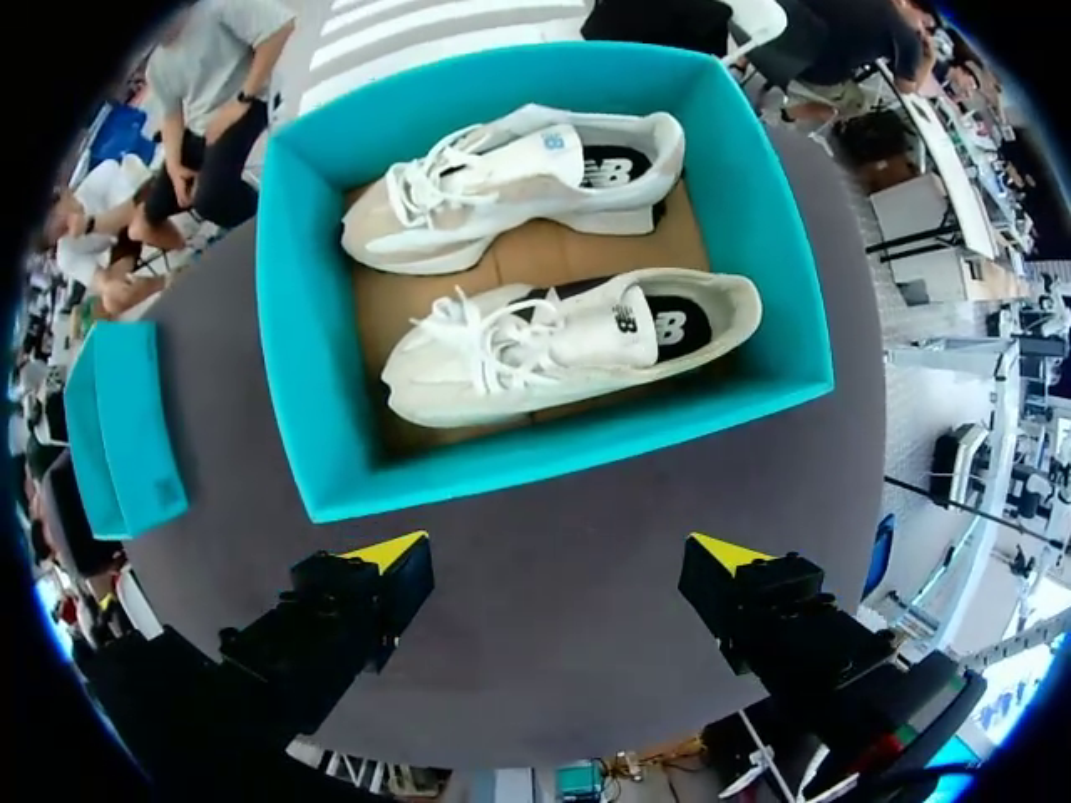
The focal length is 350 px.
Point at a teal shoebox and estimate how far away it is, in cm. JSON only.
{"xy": [337, 149], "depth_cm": 19.4}
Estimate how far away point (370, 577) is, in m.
0.072
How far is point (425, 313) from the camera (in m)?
0.296
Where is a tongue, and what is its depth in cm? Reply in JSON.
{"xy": [611, 335], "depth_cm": 21.4}
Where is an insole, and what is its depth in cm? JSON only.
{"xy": [681, 325], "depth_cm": 27.4}
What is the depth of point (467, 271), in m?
0.294
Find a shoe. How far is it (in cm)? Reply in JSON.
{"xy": [593, 174], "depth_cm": 25.1}
